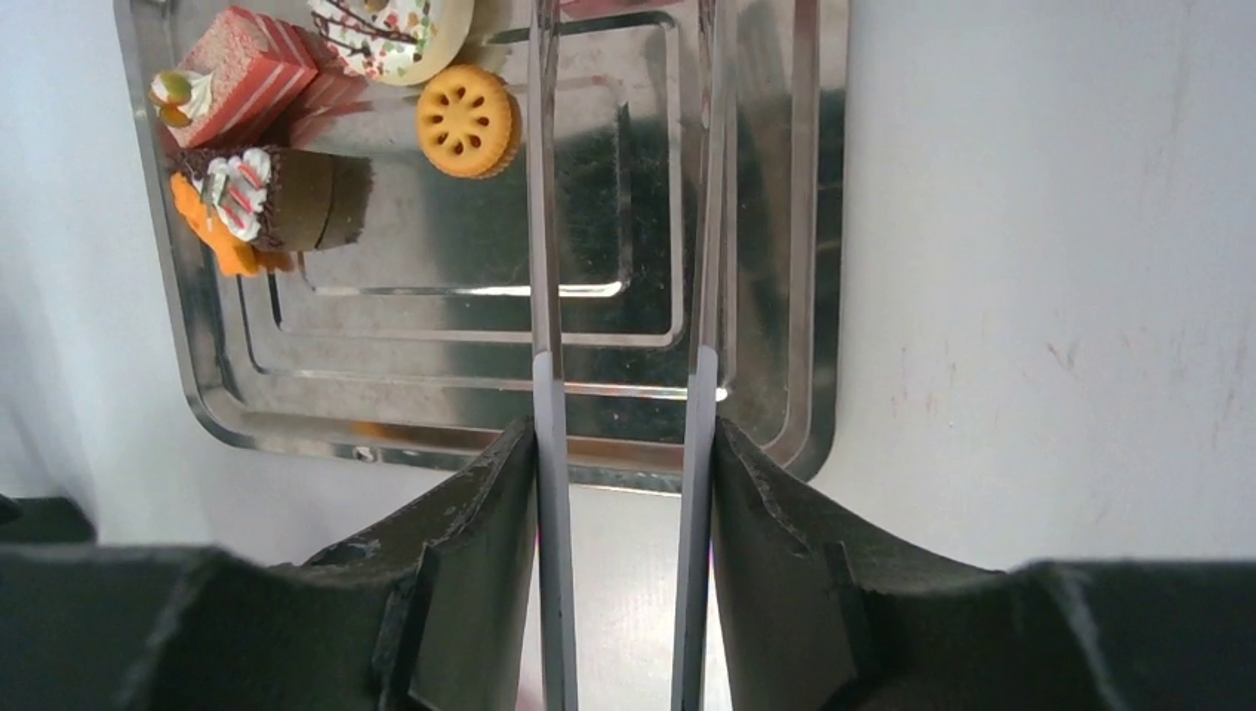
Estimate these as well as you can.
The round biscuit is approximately 4.7 centimetres in width.
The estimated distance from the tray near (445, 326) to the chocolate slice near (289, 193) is 9.1 centimetres.
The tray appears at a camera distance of 30.8 centimetres.
